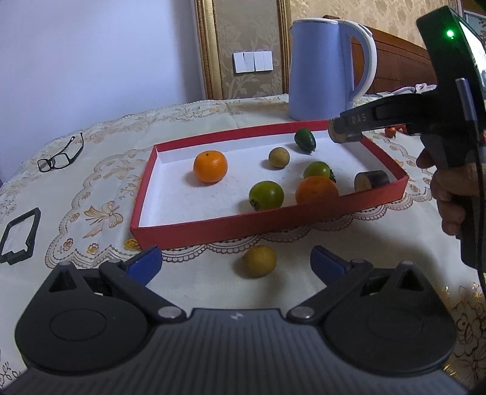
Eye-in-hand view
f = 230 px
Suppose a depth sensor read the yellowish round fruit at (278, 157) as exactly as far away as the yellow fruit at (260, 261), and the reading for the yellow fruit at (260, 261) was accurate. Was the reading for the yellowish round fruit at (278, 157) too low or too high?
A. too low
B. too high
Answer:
A
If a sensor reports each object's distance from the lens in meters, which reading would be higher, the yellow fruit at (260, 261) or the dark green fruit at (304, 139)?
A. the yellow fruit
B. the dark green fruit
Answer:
B
